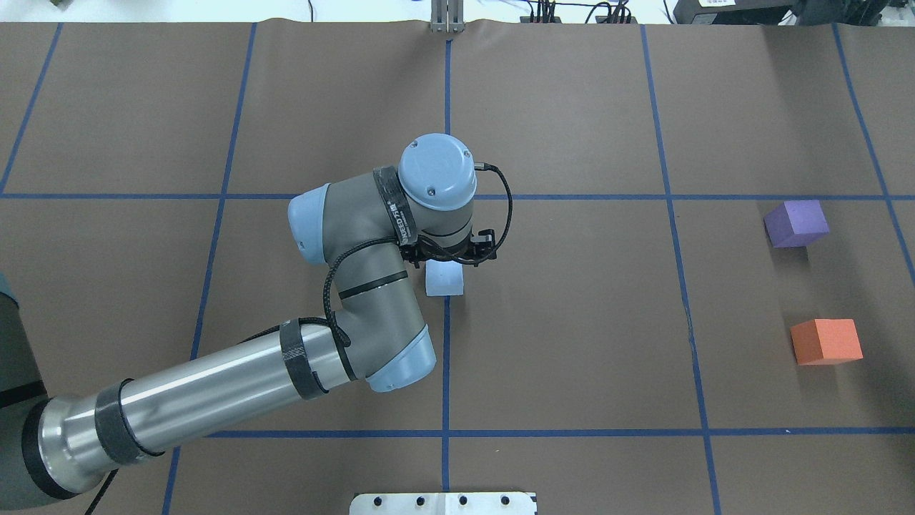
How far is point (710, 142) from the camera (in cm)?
94.2
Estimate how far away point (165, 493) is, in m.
0.717
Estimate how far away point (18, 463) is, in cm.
42.6
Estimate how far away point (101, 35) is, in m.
1.024
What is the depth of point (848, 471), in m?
0.750
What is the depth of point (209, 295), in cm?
82.8
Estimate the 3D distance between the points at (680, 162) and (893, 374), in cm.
47.9
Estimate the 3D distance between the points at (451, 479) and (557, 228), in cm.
44.7
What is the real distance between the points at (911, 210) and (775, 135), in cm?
26.4
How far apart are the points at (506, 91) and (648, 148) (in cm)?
29.1
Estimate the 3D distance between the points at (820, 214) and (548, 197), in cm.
44.4
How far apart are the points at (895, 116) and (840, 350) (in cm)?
54.8
